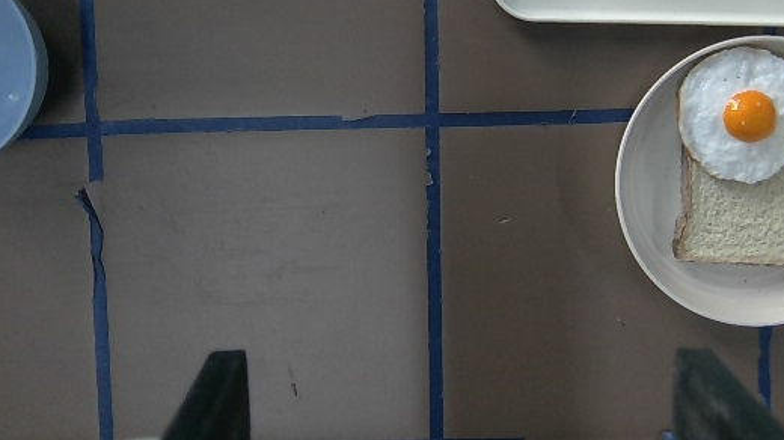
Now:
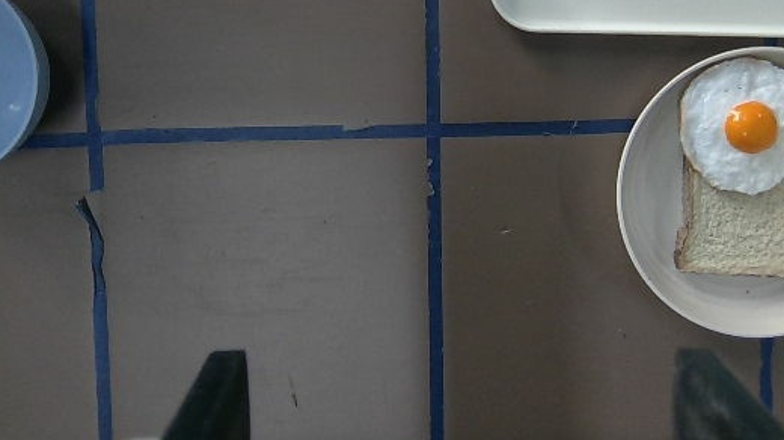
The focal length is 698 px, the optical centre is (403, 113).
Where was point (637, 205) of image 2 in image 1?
[635, 194]
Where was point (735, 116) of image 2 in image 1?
[733, 105]
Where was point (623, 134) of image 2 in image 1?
[622, 124]
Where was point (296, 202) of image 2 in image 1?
[295, 192]
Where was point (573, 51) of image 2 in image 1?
[572, 41]
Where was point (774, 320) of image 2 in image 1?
[772, 308]
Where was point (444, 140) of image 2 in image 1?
[442, 130]
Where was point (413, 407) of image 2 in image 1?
[413, 396]
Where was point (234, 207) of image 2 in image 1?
[233, 197]
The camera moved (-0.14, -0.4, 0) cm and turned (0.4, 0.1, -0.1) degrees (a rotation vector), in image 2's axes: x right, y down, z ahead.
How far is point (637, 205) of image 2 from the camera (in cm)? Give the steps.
Match in image 1: (635, 194)
Lens distortion: small
Without the rotation = (635, 194) rotated by (-0.4, -0.1, 0.1) degrees = (634, 199)
Disparity in y = 199 − 205 = -6 px, too small to triangulate
Depth by eye ≈ 48.6 cm
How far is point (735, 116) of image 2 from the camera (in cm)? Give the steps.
Match in image 1: (733, 105)
Lens distortion: small
Without the rotation = (733, 105) rotated by (-0.4, -0.1, 0.1) degrees = (732, 110)
Disparity in y = 110 − 116 = -6 px, too small to triangulate
Depth by eye ≈ 46.5 cm
